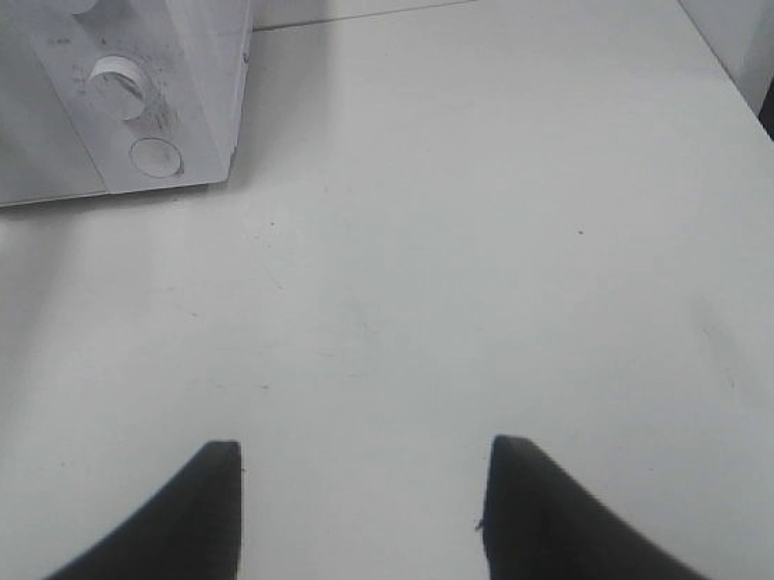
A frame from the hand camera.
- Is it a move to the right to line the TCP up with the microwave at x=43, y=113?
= no
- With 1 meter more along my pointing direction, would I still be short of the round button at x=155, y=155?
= no
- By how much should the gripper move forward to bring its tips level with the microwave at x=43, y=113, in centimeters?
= 39.6
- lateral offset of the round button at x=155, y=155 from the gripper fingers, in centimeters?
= left 14.1
